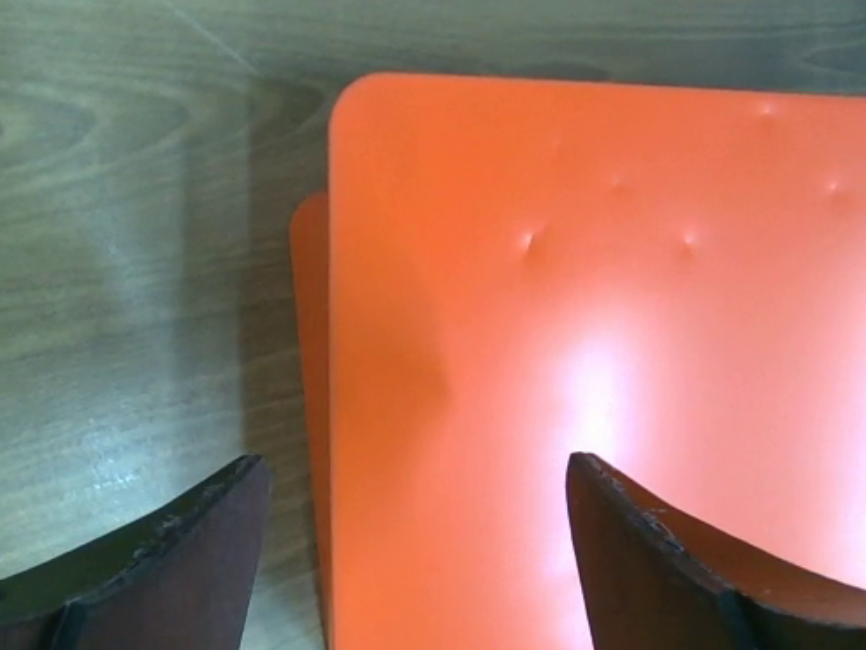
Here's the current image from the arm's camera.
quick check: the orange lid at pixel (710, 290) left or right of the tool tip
right
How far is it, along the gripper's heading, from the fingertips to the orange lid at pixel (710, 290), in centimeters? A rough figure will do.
6 centimeters
